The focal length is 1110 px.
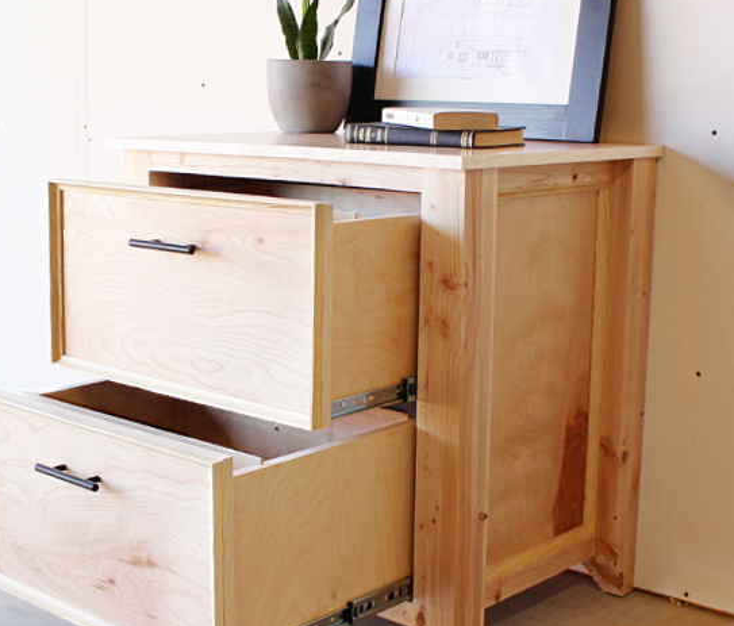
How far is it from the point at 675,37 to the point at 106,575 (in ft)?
3.37

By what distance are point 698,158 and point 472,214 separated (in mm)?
446

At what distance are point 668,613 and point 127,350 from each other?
0.84m

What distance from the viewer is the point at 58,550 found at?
127 centimetres

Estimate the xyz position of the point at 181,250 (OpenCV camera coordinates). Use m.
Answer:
(-0.21, -0.07, 1.24)

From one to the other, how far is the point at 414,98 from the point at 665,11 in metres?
0.39

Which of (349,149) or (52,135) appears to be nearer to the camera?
(349,149)

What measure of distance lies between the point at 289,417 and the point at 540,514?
496 mm

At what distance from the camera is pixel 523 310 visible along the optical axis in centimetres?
144

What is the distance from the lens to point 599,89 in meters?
1.54

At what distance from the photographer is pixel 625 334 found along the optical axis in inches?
61.7

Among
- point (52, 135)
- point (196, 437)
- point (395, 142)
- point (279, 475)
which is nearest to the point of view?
point (279, 475)

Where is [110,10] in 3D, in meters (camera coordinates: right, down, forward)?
(-0.51, -0.61, 2.19)

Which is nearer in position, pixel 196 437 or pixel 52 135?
pixel 196 437

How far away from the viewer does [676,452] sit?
1609 millimetres

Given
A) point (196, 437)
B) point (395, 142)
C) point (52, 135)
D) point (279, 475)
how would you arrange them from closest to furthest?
point (279, 475) < point (395, 142) < point (196, 437) < point (52, 135)

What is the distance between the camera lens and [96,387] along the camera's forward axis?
155 centimetres

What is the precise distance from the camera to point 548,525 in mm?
1555

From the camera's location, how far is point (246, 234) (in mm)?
1195

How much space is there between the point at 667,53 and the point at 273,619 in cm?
93

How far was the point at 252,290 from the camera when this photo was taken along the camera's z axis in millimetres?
1201

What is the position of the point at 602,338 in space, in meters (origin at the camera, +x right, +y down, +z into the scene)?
(0.33, 0.04, 1.59)
